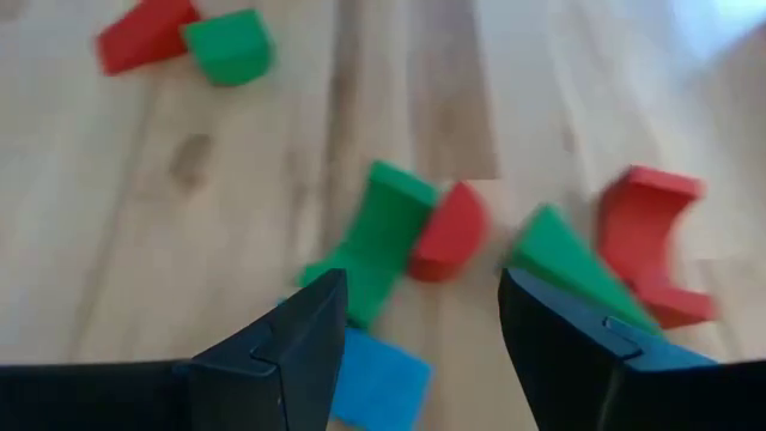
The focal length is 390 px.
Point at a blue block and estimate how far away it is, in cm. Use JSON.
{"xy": [384, 377], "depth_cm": 15.0}
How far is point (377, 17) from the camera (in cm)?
24.0
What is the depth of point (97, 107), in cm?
20.1
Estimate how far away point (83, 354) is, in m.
0.154
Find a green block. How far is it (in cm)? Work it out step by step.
Pixel: (228, 40)
Edges: (197, 59), (271, 39)
Size in the image = sqrt((271 - 197)^2 + (59 - 39)^2) = 77 px
True size ≈ 3.8 cm
Depth = focal length * true size / size in the image = 390 * 3.8 / 77 = 19.2 cm
